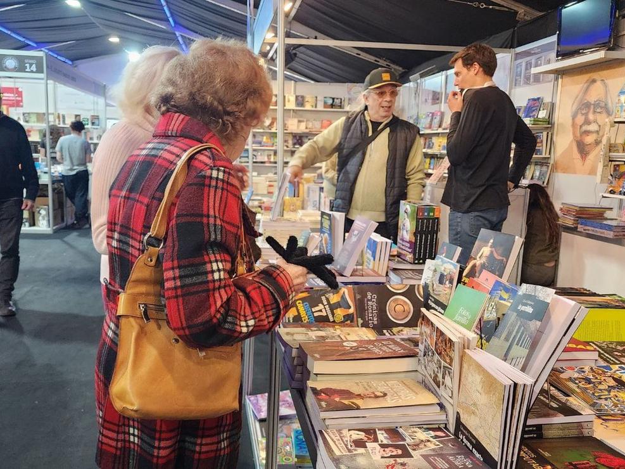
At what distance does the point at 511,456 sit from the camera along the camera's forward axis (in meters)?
0.86

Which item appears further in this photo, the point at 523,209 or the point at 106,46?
the point at 106,46

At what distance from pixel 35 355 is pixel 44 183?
5.38 m

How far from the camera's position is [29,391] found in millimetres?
2887

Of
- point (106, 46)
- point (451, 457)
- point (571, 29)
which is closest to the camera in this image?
point (451, 457)

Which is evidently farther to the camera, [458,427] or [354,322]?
[354,322]

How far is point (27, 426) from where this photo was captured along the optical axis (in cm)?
253

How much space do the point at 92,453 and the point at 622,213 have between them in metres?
4.25

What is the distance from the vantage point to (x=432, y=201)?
515 cm

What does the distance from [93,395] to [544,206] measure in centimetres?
354

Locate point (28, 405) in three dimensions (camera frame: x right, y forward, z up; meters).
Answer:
(-1.47, 2.73, -0.89)

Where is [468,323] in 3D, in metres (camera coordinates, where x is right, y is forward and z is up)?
(0.34, 1.16, -0.19)

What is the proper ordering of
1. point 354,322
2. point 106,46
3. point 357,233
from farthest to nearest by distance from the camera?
point 106,46, point 357,233, point 354,322

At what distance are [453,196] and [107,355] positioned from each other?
7.43 feet

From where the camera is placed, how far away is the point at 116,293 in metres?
1.10

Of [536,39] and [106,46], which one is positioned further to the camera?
[106,46]

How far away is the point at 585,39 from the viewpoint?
14.2 ft

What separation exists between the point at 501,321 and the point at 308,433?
47cm

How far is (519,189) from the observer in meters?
5.27

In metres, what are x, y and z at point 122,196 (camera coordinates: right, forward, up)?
(-0.38, 1.05, 0.08)

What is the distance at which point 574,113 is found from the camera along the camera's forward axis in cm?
490

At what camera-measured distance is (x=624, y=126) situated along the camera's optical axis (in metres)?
4.36

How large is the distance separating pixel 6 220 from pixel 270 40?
7.82ft
